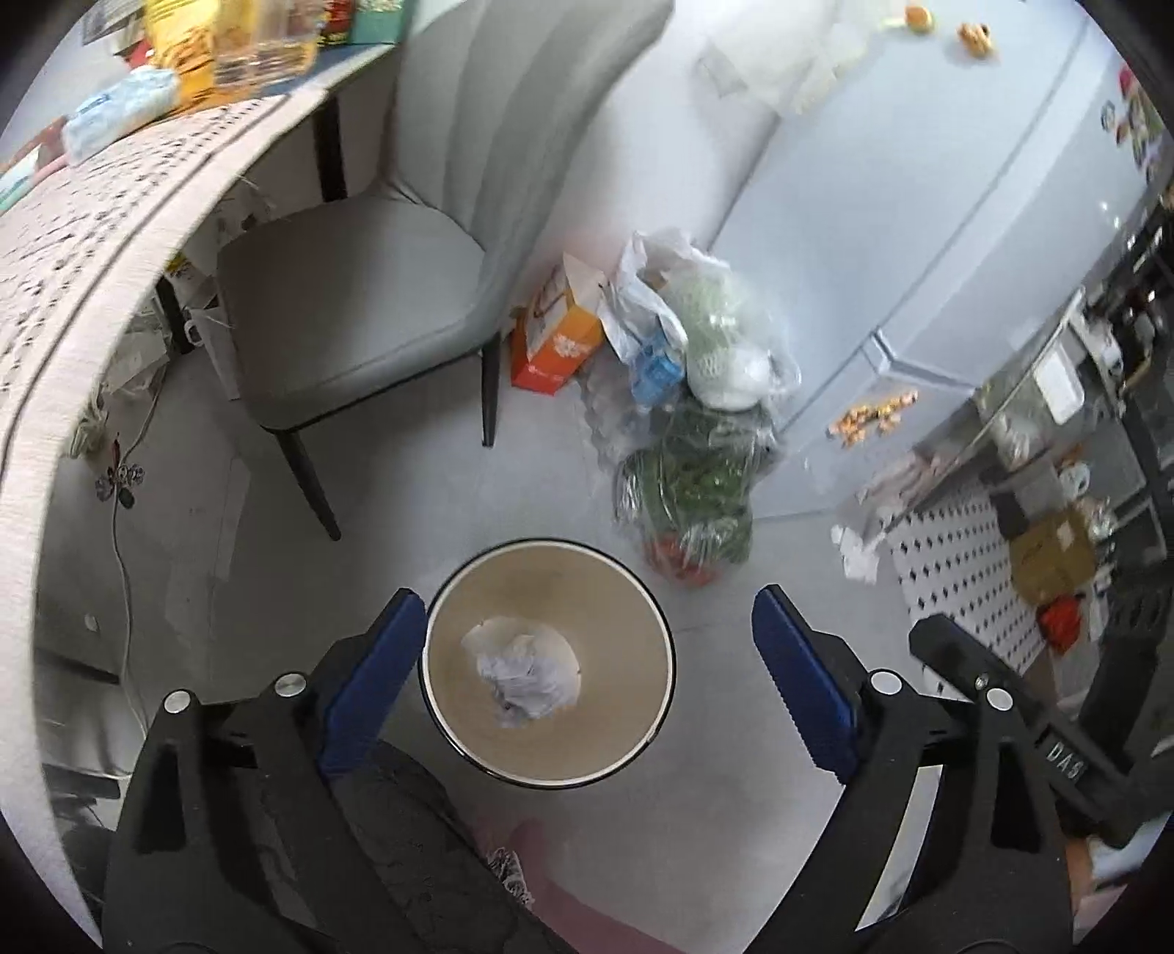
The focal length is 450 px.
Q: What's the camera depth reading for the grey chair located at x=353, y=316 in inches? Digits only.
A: 19.0
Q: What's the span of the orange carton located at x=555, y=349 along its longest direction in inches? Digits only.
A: 12.8
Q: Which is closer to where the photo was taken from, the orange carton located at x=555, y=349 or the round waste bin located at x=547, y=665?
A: round waste bin
